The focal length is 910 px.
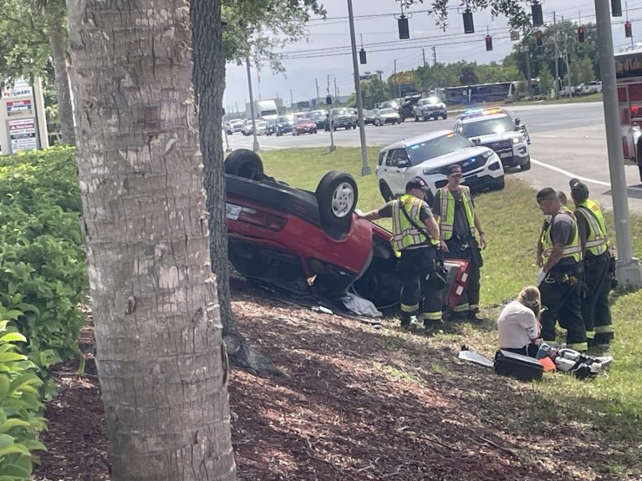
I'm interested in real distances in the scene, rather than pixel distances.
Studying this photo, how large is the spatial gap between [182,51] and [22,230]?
8.08ft

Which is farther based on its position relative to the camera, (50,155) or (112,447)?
(50,155)

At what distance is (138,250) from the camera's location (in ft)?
8.49

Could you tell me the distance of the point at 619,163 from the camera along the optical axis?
1205cm

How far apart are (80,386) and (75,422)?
0.48m

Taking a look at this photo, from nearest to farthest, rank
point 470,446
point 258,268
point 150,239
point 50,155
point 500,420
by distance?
point 150,239 → point 470,446 → point 500,420 → point 258,268 → point 50,155

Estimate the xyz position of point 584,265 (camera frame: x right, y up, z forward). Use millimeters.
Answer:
(2811, -272, 9711)

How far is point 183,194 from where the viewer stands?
8.60ft

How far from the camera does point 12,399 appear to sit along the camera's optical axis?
2621 mm

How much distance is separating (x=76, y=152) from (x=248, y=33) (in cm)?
2009

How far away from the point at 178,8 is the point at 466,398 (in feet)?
15.1

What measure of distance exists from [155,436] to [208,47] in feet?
12.4

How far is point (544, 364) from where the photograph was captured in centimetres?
847

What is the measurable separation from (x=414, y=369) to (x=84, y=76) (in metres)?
5.29

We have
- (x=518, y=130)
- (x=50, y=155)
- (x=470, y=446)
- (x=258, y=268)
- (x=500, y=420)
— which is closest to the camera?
(x=470, y=446)

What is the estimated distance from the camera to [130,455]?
2.70 m

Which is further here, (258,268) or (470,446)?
(258,268)

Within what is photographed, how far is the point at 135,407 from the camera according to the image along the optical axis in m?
2.67

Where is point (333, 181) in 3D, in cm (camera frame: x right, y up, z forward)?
(13, 62, 965)

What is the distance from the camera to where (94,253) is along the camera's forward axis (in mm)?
2654

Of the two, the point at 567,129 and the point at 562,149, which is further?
the point at 567,129

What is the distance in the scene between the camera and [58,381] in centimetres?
442

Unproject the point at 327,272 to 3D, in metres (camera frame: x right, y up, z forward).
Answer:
(0.07, -0.36, 10.23)
